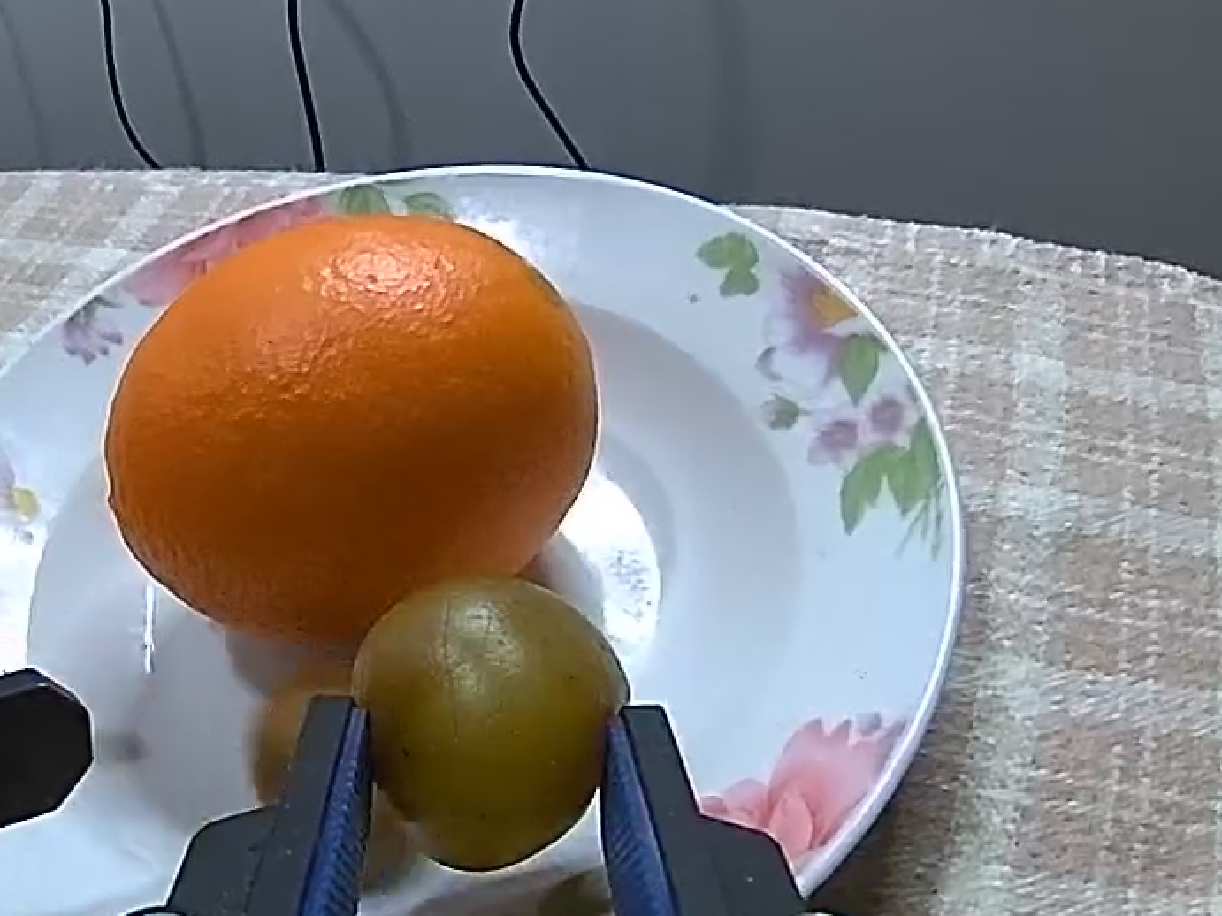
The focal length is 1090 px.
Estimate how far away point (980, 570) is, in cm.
17.8
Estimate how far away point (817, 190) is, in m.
0.440
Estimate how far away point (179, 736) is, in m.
0.174
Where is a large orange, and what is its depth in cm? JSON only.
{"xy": [363, 407], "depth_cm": 14.2}
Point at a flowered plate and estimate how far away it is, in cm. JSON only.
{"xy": [766, 543], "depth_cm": 17.0}
